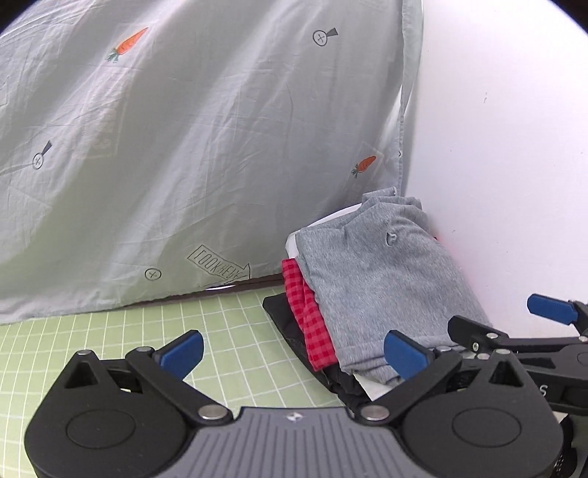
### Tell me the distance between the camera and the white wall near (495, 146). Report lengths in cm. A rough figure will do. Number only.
28

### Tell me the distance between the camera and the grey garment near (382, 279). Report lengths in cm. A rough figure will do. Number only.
35

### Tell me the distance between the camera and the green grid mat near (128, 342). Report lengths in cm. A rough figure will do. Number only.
38

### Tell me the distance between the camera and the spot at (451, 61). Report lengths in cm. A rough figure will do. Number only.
30

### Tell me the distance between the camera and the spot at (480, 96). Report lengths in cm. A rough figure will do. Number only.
28

